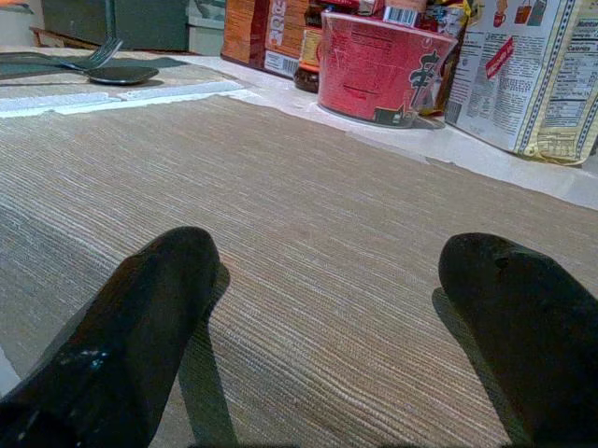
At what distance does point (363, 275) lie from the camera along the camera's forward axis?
0.391ft

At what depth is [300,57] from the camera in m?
0.45

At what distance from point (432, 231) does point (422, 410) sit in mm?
90

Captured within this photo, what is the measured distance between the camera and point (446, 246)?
0.10 m

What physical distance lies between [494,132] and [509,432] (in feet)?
1.11

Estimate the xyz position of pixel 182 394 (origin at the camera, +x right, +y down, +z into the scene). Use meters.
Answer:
(-0.032, 0.048, 0.104)

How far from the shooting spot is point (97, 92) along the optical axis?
0.26 m

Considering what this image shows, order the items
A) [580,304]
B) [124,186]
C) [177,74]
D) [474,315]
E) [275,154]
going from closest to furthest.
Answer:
[580,304]
[474,315]
[124,186]
[275,154]
[177,74]

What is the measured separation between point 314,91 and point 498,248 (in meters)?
0.40

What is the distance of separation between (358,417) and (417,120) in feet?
1.26

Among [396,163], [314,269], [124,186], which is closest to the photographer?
[314,269]

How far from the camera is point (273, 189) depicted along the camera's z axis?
166 millimetres

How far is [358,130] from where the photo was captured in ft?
1.03

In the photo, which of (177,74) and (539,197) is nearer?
(539,197)

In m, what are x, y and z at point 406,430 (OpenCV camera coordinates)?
(0.022, 0.042, 0.076)

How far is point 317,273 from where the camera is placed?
0.381ft

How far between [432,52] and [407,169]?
0.488 feet

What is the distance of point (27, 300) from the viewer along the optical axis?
139mm

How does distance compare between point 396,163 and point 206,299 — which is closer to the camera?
point 206,299

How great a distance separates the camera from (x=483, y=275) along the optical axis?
8.4 cm

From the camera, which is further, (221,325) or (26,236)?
(26,236)

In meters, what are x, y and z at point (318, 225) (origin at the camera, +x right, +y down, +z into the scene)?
(0.007, 0.002, 0.144)
